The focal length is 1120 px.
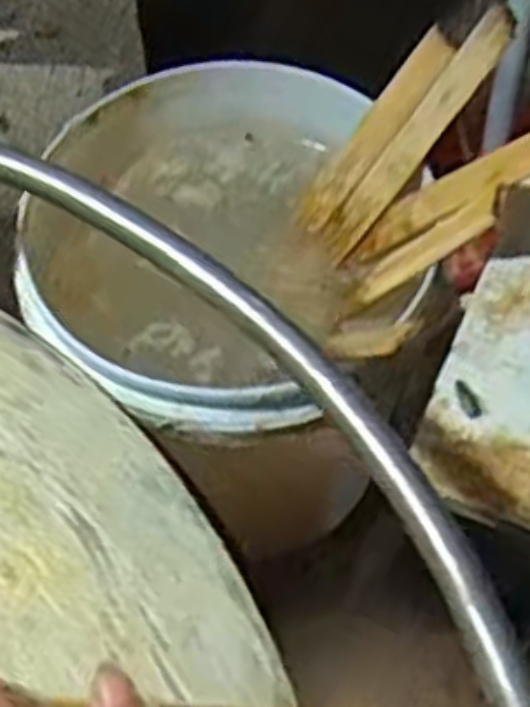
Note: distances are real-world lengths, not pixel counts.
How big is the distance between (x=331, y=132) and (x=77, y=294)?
0.23 metres

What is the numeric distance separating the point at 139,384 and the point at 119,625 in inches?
10.96

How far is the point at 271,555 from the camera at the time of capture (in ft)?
3.15

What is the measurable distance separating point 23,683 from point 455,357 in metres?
0.36

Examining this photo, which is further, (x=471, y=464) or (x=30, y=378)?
(x=471, y=464)

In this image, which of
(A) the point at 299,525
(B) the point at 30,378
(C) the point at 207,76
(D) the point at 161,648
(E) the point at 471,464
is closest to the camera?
(D) the point at 161,648

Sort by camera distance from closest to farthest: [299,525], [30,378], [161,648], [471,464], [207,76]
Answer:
1. [161,648]
2. [30,378]
3. [471,464]
4. [207,76]
5. [299,525]

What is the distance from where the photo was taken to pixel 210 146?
2.838 ft

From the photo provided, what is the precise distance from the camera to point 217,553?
440 millimetres

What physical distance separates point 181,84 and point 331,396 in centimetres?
39.7

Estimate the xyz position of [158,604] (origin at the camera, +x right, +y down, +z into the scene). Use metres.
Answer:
(-0.041, 0.094, 0.430)

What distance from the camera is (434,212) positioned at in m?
0.74

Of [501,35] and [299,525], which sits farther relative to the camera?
[299,525]

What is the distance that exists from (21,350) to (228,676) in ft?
0.54

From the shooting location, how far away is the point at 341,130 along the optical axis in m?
0.84

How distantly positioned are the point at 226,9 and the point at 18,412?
0.79m

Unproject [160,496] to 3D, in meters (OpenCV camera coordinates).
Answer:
(-0.042, 0.056, 0.452)

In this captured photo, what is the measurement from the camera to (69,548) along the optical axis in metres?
0.44

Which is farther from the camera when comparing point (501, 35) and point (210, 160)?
point (210, 160)

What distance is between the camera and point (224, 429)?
0.69 m

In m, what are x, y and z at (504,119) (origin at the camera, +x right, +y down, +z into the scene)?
(0.318, -0.311, 1.482)

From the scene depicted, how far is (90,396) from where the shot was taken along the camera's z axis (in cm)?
47.1

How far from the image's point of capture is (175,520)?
0.45 m
